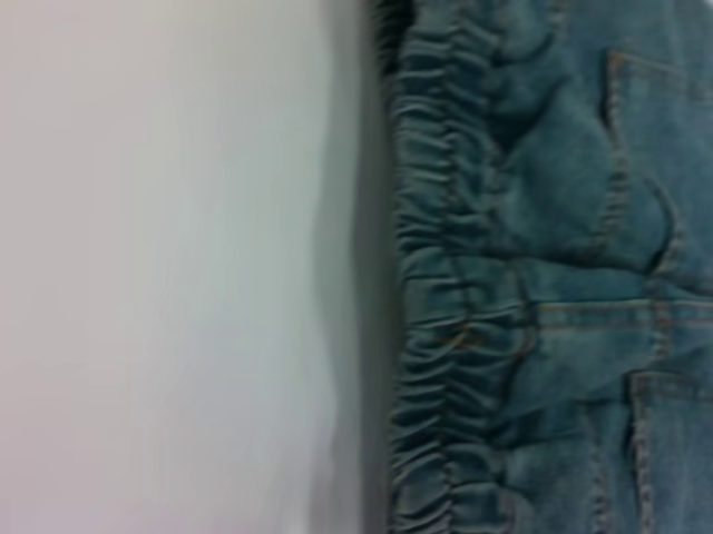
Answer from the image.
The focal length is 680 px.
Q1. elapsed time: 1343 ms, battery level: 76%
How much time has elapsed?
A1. The elapsed time is 1343 ms.

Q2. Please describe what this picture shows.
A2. A blue denim garment with a gathered elastic waistband and stitched pockets lies on its side against a plain pale surface.

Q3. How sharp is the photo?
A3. Blurry and a bit soft

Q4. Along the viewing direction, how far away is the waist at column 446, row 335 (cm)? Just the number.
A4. 22.0

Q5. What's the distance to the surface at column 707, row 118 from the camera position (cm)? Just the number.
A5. 36.5

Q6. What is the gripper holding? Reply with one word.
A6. Nothing

